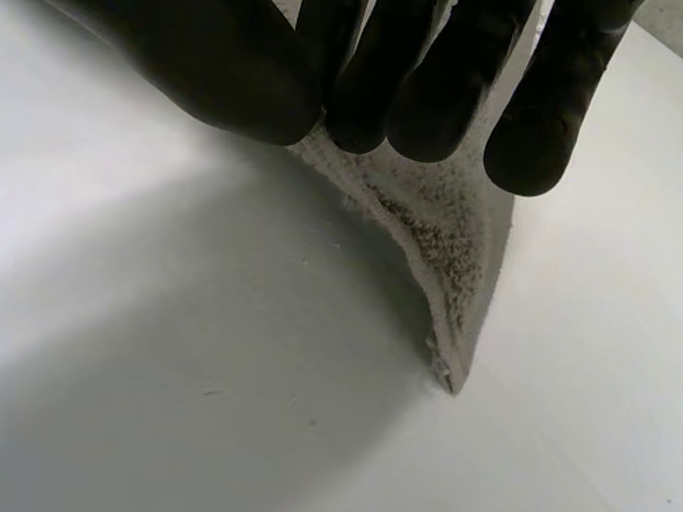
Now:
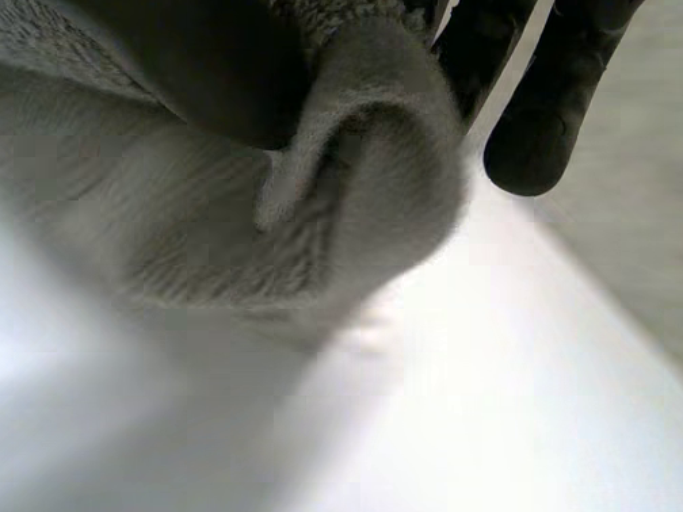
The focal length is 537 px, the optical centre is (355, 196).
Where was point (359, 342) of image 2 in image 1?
hidden
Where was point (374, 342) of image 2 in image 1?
hidden
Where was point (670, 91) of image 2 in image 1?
out of view
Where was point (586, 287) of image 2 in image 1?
out of view
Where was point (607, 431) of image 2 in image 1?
out of view
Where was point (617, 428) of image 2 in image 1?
out of view
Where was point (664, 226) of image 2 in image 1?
out of view
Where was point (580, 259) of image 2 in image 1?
out of view
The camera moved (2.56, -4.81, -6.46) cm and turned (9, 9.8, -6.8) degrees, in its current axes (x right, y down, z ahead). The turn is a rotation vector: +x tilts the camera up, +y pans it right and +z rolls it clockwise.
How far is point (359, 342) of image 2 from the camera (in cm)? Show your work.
In image 1: hidden, so can't triangulate
Depth by eye ≈ 30.6 cm
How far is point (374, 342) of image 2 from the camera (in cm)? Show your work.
In image 1: hidden, so can't triangulate
Depth by eye ≈ 31.5 cm
